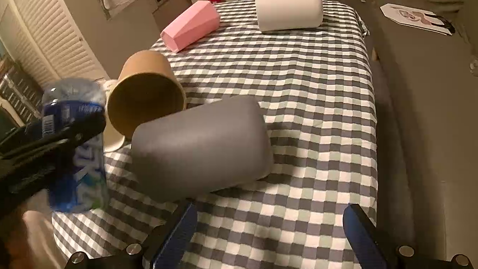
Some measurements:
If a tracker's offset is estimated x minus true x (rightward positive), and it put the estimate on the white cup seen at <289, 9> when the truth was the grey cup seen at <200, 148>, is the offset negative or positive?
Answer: positive
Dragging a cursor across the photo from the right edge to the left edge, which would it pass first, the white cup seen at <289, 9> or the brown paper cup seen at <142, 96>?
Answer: the white cup
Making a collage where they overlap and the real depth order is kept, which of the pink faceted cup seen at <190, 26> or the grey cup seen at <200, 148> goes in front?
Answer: the grey cup
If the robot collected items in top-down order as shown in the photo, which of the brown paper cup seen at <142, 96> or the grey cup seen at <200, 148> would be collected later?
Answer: the grey cup
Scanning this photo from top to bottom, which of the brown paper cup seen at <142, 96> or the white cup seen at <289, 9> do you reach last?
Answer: the brown paper cup
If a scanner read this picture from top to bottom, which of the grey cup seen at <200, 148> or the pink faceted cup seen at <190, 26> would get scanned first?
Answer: the pink faceted cup
